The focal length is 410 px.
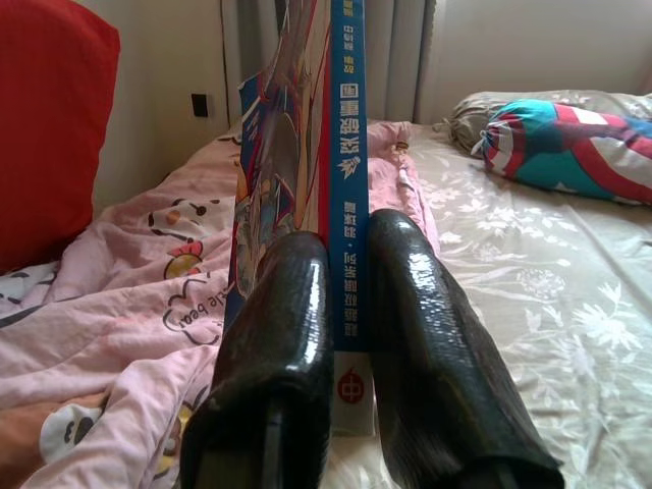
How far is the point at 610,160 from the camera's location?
3.010 feet

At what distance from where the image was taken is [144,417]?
365mm

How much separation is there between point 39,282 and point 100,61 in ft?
1.123

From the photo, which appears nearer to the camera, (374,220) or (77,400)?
(374,220)

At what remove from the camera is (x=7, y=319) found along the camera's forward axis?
43.6 cm

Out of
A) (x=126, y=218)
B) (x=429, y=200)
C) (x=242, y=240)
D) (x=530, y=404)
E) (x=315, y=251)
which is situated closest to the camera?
(x=315, y=251)

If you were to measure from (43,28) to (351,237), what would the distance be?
61.3cm

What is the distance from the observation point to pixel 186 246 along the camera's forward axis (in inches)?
27.20

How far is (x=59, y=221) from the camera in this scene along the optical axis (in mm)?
707

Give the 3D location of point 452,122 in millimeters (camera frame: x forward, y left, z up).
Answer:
(1249, -406, 361)

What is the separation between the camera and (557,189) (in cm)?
100.3

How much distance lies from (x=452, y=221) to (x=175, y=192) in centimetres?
59.9

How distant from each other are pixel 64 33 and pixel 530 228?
35.23 inches

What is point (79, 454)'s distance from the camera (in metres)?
0.326

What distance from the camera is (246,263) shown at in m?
0.205

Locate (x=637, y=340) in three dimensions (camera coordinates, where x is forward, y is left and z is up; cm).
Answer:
(60.9, -48.1, -15.5)

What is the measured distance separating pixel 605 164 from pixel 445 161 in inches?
15.18

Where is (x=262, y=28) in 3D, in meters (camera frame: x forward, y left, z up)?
(1.321, 0.194, 0.691)

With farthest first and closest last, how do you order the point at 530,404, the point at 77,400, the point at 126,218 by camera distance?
the point at 126,218, the point at 530,404, the point at 77,400

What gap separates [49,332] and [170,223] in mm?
348

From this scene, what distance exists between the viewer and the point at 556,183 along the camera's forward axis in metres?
0.990

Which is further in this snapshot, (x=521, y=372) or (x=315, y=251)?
(x=521, y=372)

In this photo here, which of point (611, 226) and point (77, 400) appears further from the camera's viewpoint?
point (611, 226)
